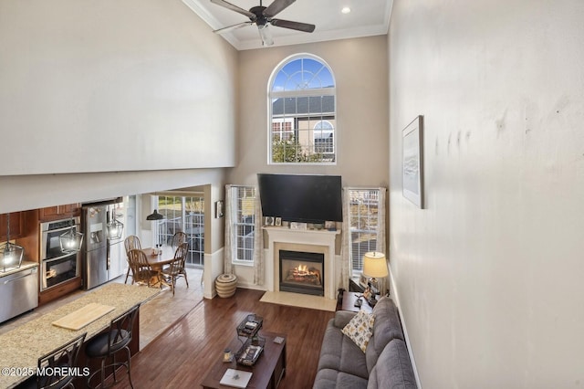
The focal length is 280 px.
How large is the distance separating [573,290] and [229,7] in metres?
3.84

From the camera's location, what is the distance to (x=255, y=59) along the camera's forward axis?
20.0 feet

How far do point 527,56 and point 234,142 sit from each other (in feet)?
18.9

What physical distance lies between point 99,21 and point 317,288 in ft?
18.2

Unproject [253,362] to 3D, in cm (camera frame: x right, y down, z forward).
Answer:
(-45, 194, 318)

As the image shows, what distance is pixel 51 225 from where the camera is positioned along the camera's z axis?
5688mm

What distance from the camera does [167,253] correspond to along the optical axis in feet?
22.2

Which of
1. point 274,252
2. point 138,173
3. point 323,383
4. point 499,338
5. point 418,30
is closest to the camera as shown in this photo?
point 499,338

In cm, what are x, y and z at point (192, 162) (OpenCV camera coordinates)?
(-167, -54, 463)

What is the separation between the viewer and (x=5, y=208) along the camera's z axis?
2271 millimetres

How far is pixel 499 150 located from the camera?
922mm

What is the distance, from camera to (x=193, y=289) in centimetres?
654

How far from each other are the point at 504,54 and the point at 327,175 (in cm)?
460

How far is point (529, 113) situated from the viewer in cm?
75

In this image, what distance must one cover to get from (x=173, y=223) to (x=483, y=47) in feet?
27.1

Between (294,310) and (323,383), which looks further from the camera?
(294,310)

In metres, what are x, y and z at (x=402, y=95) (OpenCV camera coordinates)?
(1.30, -1.16, 3.23)

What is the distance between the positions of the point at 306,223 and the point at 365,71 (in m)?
3.29

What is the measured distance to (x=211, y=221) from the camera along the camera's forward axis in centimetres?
590

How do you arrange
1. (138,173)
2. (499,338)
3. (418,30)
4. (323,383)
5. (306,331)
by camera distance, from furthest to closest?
(306,331), (138,173), (323,383), (418,30), (499,338)

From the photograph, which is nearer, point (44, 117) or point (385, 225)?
point (44, 117)

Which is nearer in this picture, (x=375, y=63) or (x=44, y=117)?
(x=44, y=117)

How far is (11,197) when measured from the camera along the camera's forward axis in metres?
2.31
